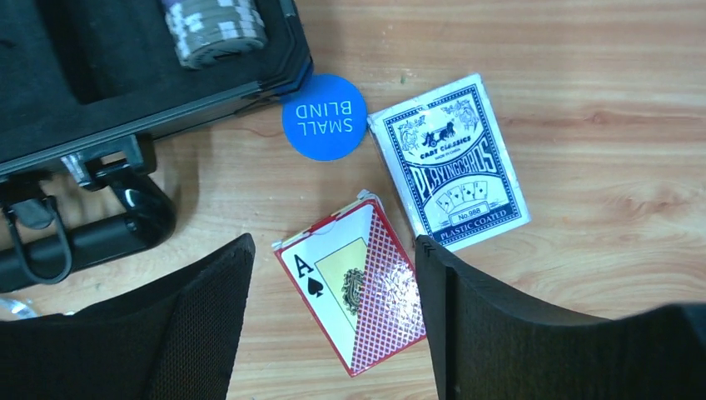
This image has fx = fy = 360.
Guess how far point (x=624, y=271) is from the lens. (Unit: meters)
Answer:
0.23
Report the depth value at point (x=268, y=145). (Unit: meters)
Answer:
0.22
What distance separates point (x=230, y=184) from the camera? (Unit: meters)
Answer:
0.22
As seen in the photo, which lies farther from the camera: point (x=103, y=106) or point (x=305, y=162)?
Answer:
point (x=305, y=162)
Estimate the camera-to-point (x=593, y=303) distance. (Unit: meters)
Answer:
0.23
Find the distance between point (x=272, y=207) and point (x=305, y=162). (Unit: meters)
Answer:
0.03
